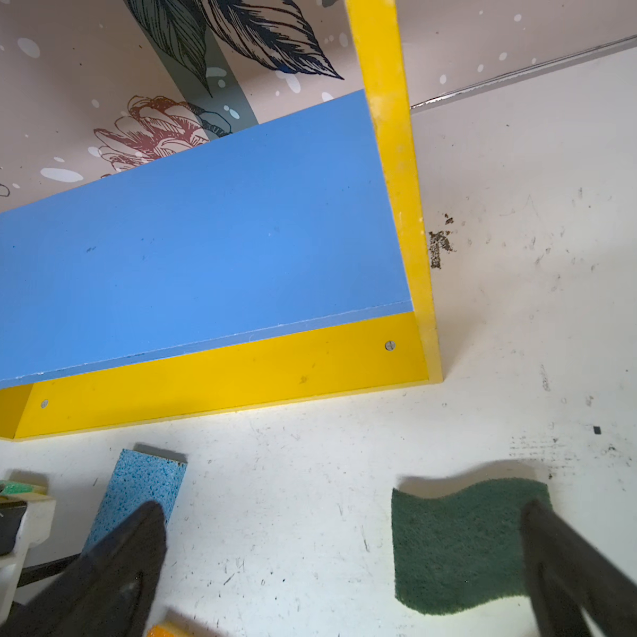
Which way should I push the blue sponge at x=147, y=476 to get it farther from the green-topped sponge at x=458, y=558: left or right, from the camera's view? Left.
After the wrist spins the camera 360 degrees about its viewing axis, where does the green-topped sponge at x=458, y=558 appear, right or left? Right.
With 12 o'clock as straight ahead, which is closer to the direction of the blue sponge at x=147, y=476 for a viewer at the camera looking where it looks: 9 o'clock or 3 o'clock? 9 o'clock.
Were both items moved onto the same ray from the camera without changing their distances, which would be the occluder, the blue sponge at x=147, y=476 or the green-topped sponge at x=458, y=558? The green-topped sponge.
